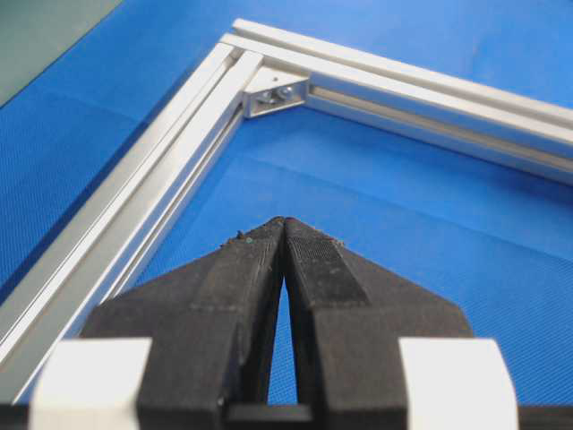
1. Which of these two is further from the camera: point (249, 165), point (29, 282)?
Point (249, 165) is deeper.
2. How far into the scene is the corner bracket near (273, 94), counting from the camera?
Looks like 33.4 cm.
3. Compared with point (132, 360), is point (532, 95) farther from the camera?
Yes
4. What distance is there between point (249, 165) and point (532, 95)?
That's roughly 20.2 cm.
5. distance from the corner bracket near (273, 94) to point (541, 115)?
15.2 cm
